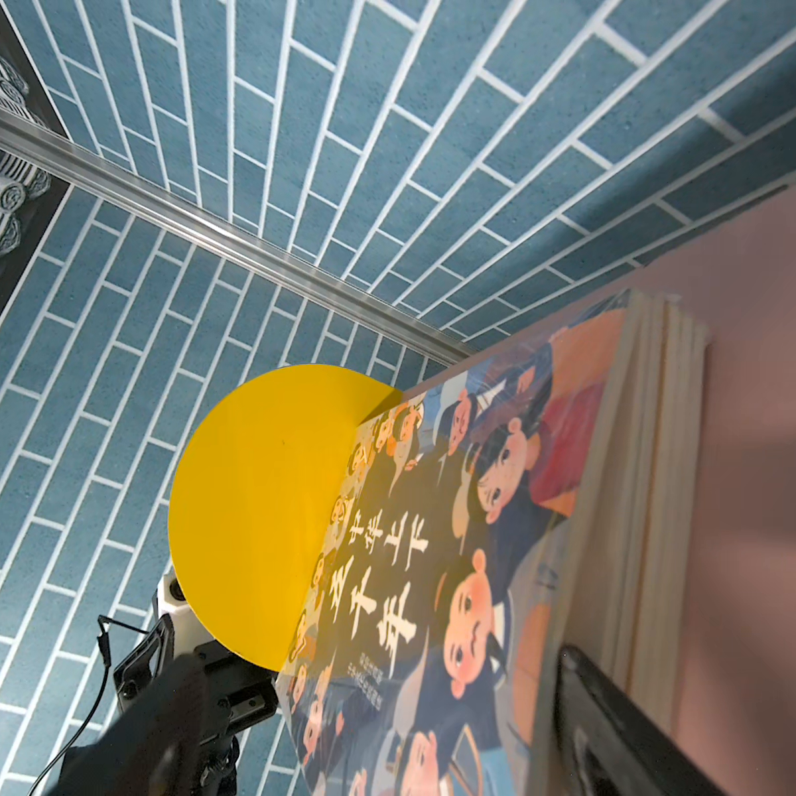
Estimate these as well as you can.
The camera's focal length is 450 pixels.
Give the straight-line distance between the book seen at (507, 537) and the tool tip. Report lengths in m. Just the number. 0.054
